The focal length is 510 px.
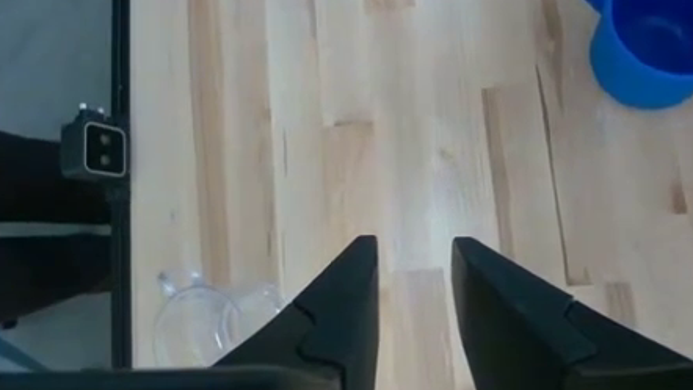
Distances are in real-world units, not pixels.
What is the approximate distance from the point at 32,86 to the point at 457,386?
5.416 feet

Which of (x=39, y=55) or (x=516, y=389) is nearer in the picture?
(x=516, y=389)

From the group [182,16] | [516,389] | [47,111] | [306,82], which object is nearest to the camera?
[516,389]

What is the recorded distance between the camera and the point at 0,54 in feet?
5.36

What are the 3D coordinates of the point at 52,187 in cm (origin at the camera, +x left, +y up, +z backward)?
(56.1, 1.6, -100.8)

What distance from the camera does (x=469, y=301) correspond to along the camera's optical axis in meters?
0.09

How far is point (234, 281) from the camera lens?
43.9 cm

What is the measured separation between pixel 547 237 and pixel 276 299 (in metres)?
0.22

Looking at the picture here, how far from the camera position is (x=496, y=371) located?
8.2cm

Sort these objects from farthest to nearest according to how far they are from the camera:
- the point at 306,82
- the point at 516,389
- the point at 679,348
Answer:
the point at 306,82 > the point at 679,348 > the point at 516,389

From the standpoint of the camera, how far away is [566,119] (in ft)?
1.23

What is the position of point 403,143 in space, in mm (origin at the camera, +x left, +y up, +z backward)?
(-46, 42, -409)

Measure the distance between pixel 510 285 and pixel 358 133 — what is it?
13.60 inches

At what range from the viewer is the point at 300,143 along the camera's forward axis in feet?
1.42

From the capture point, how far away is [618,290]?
354 mm

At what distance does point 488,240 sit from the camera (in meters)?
0.38

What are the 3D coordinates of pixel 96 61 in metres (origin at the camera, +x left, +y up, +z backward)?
(0.731, 0.392, -1.520)

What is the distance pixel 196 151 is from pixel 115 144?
0.07 m

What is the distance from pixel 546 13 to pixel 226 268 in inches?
13.15

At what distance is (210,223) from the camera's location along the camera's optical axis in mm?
450

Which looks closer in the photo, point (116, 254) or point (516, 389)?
point (516, 389)

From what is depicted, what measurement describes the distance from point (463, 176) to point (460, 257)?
30.1 cm

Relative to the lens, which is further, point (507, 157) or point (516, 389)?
point (507, 157)
